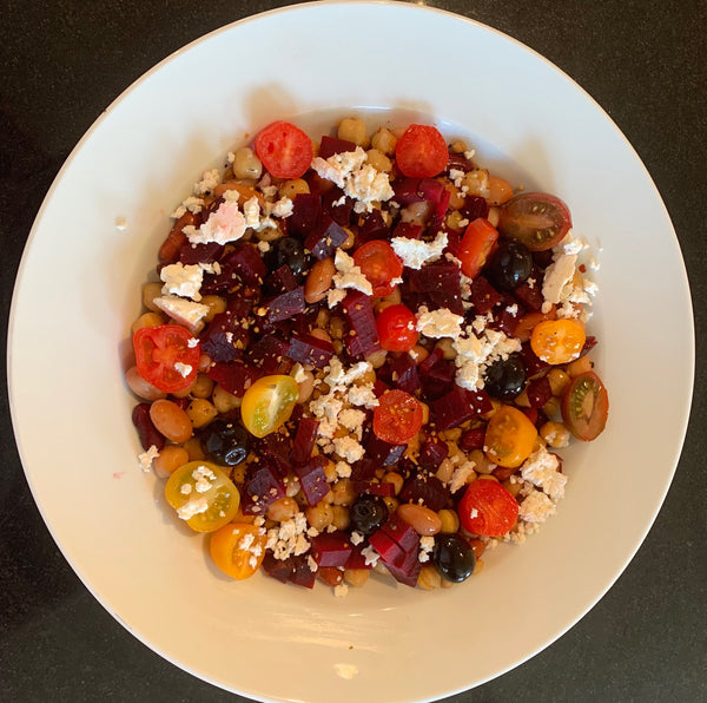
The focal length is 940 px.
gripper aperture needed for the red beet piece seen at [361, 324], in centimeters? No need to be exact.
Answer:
1 cm.
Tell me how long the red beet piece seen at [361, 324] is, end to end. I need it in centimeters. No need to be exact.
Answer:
3 cm.
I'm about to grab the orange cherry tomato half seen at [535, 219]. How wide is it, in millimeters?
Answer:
24 mm.
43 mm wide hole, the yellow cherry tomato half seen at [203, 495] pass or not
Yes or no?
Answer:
Yes.
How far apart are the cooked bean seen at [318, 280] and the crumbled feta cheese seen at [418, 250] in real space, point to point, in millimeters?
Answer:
42 mm.
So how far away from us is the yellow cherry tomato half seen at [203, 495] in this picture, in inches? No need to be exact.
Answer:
15 in.
